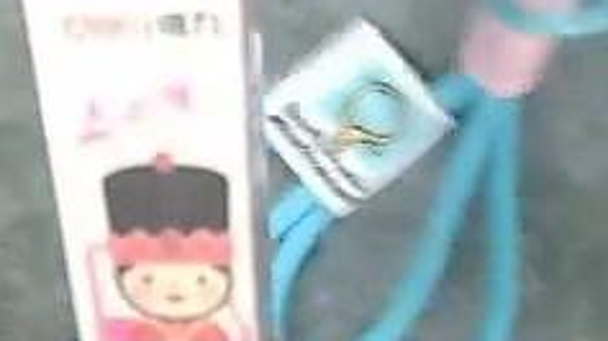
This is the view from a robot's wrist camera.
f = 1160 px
The breadth of the white tag at (x=355, y=114) is about 30 millimeters.
The camera sees the white tag at (x=355, y=114) at a depth of 221 millimeters.
